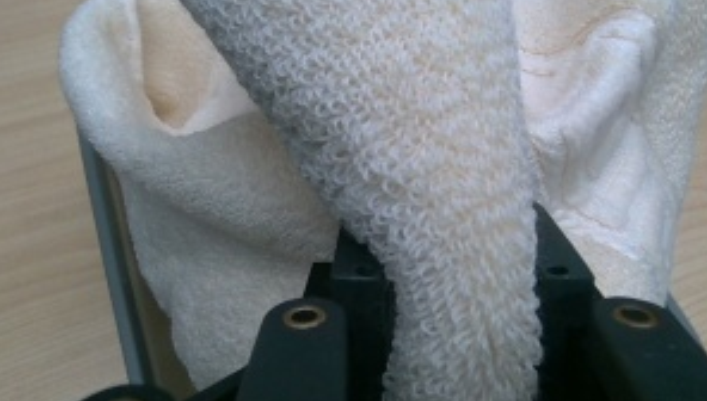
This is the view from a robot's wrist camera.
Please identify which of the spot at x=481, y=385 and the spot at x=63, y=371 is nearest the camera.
the spot at x=481, y=385
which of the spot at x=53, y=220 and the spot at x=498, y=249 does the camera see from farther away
the spot at x=53, y=220
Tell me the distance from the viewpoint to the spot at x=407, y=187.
74 millimetres
